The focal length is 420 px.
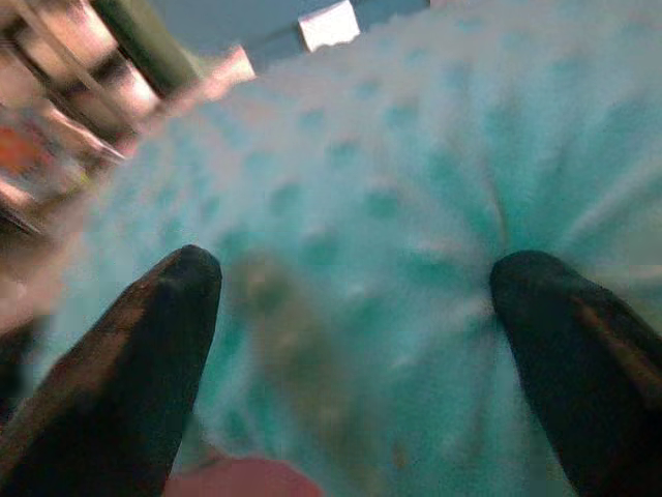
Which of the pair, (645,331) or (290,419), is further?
(290,419)

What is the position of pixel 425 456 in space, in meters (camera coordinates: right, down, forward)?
(0.019, 0.044, 0.087)

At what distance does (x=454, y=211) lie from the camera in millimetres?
101

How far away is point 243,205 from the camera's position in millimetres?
115

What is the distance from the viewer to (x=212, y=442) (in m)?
0.104

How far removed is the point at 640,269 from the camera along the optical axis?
89mm

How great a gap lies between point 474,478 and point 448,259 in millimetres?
46

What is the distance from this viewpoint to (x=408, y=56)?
0.132 m

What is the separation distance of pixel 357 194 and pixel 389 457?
59 millimetres

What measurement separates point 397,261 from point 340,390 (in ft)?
0.104

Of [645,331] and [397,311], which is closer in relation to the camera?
[645,331]

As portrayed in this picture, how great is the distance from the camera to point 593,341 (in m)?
0.067

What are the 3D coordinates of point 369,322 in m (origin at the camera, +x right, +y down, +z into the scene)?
(0.008, 0.018, 0.095)

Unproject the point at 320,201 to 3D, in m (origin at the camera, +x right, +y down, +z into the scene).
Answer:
(-0.003, -0.011, 0.105)

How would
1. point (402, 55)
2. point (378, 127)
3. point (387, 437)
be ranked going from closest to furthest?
point (387, 437)
point (378, 127)
point (402, 55)

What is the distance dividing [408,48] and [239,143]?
63 mm

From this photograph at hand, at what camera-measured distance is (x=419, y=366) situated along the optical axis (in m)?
0.091

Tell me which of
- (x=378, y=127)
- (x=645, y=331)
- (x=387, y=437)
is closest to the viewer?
(x=645, y=331)

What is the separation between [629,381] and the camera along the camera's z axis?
0.200ft

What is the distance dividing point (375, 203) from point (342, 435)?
0.174 ft

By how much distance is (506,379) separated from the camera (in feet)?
0.296

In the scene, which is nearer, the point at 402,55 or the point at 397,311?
the point at 397,311

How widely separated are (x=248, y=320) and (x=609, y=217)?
8.7cm
